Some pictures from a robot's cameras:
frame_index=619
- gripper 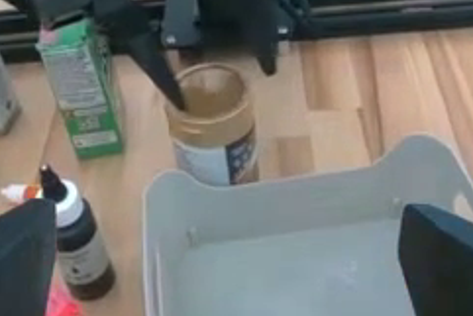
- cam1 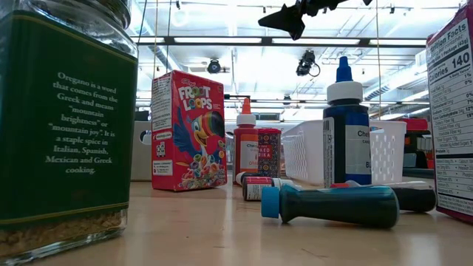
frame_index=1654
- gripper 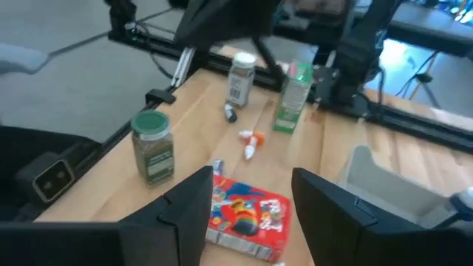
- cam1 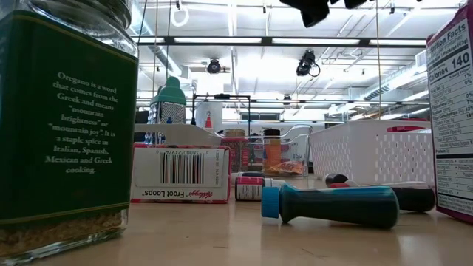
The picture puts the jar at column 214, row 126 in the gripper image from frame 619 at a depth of 0.406 m.
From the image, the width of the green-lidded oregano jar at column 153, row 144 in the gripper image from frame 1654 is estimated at 0.050 m.
